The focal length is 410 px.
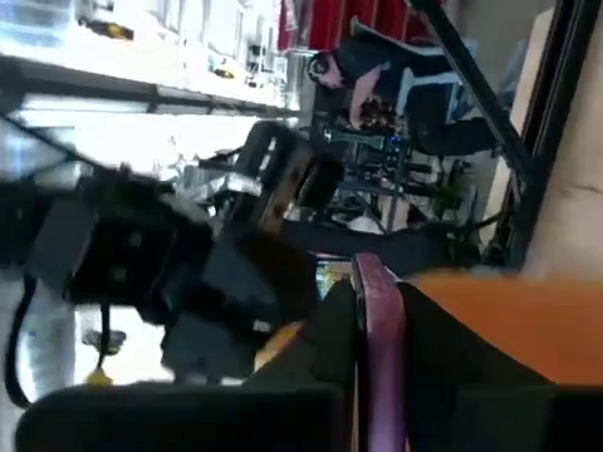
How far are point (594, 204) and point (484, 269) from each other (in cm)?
17.1

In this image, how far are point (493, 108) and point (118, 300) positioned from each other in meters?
0.450

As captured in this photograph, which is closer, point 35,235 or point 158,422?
point 158,422

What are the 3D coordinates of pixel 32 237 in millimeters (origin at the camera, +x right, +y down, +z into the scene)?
(-138, 6, 221)

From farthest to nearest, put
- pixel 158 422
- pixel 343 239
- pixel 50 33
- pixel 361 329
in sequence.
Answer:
pixel 50 33
pixel 343 239
pixel 361 329
pixel 158 422

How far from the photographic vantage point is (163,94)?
10.280 feet

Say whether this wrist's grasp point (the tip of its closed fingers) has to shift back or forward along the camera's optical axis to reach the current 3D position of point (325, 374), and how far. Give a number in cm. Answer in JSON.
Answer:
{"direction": "back", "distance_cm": 5.0}

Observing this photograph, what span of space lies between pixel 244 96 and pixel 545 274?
459.9 centimetres

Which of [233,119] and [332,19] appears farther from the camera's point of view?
[233,119]

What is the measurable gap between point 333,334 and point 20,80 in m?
2.147

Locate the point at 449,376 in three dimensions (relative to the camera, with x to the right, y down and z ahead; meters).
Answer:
(0.022, 0.022, 0.058)

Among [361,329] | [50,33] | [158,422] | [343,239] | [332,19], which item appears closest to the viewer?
[158,422]

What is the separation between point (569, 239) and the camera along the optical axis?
1.367ft

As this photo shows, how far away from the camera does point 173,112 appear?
11.098 feet

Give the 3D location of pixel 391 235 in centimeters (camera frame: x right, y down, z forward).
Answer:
(12.2, 1.3, 54.2)

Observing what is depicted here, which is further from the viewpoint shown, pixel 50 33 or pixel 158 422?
pixel 50 33

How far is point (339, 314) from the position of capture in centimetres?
8.1

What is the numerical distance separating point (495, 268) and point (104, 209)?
0.485 metres

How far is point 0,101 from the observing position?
171.0 centimetres

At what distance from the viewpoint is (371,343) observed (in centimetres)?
6.9

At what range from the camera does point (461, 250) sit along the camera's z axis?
1.739 ft

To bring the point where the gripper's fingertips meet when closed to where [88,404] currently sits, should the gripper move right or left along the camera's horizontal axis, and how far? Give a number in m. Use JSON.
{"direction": "left", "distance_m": 0.038}

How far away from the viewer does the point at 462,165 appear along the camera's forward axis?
3.114 m

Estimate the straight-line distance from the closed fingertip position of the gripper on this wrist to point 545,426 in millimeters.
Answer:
73

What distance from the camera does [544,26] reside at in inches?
21.05

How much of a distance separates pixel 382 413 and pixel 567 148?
1.613 ft

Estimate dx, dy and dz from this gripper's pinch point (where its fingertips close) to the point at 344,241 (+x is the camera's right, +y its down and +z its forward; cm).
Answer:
(3.9, 0.2, 44.3)
